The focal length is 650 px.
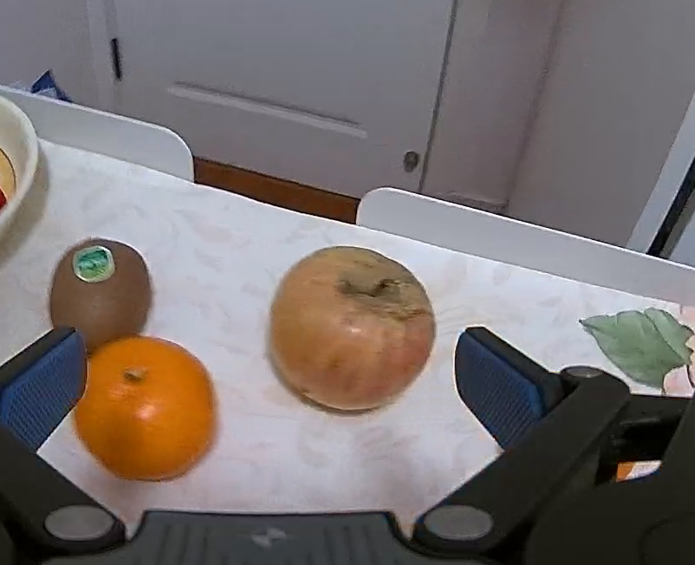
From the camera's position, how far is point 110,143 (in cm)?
38.1

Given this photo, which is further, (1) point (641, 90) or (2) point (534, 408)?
(1) point (641, 90)

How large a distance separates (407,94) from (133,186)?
0.99 metres

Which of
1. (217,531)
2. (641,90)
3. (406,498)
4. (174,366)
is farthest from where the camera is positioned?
(641,90)

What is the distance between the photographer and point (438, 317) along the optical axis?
1.112 ft

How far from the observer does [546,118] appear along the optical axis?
1.04 meters

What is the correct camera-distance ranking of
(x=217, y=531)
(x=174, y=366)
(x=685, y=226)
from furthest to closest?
(x=685, y=226)
(x=174, y=366)
(x=217, y=531)

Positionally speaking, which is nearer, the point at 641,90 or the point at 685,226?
the point at 685,226

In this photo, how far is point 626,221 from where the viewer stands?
1.438 feet

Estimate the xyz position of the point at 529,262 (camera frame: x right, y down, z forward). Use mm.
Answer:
(103, -9, 356)

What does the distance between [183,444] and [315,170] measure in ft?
4.26

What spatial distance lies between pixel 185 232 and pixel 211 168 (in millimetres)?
1250

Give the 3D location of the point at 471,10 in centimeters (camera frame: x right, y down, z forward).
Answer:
(24.2, -49.4, 111.0)

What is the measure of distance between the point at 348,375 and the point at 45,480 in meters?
0.20

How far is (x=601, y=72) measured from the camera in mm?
627

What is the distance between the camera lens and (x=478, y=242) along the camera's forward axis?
1.168ft

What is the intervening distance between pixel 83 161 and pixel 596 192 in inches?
17.20

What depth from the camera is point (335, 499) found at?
0.27 metres

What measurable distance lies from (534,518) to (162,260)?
30.5 cm

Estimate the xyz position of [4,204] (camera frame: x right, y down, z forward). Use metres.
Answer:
(-0.196, -0.041, 0.332)

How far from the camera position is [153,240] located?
1.159 feet

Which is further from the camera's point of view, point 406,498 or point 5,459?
point 406,498

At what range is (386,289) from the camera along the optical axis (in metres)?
0.27
